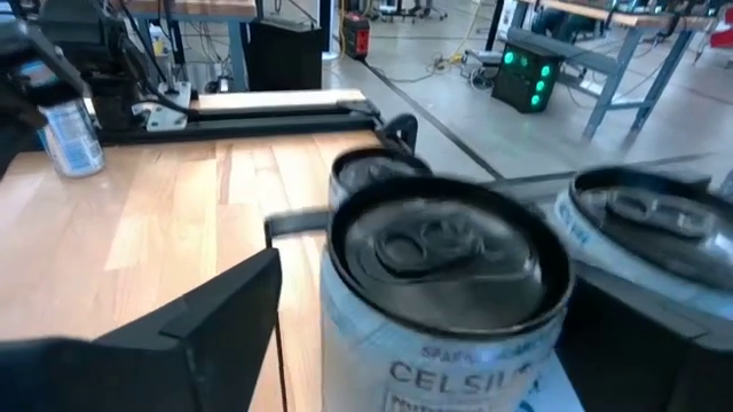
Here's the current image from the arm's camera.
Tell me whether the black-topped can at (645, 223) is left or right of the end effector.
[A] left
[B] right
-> B
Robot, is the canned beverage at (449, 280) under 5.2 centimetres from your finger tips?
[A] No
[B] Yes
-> B
